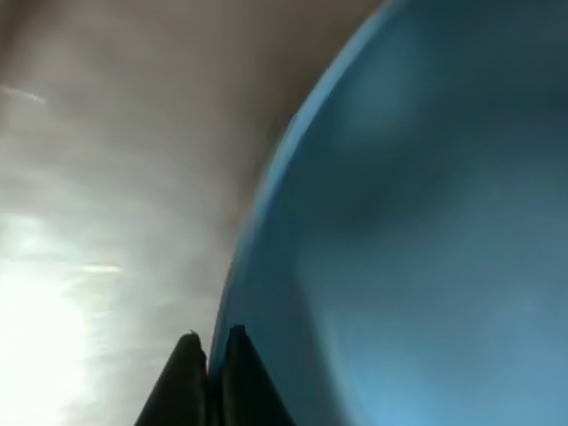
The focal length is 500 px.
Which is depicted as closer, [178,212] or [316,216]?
[316,216]

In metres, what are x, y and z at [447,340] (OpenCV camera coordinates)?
(0.043, 0.034, 0.143)

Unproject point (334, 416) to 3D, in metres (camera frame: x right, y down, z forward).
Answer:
(0.012, 0.050, 0.128)

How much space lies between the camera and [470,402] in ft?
0.483

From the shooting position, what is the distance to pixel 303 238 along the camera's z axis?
0.119 meters

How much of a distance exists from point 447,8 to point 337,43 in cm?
3.9

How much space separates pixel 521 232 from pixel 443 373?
43 millimetres

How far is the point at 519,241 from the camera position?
14.7 cm

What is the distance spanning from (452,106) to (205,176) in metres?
0.072

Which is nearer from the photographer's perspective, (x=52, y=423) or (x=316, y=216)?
(x=316, y=216)

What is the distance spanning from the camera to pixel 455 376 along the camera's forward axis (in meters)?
0.145

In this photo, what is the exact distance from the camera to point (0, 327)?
0.502 ft

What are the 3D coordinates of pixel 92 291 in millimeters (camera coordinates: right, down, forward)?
(-62, 26, 155)

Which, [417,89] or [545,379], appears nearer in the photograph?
[417,89]

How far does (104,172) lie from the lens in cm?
15.0

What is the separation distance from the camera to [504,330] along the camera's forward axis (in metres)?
0.149

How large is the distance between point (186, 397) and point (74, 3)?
4.92 inches

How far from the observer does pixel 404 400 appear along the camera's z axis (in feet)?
0.455

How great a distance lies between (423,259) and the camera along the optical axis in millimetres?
137

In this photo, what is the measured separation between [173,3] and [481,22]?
8.5 centimetres
